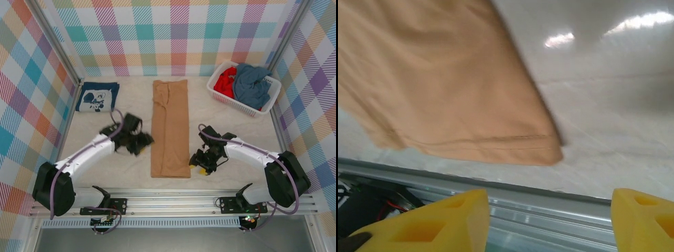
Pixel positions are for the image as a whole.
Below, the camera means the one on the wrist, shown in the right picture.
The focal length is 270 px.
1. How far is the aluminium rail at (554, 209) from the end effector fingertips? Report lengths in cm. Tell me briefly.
Distance is 12.6 centimeters.
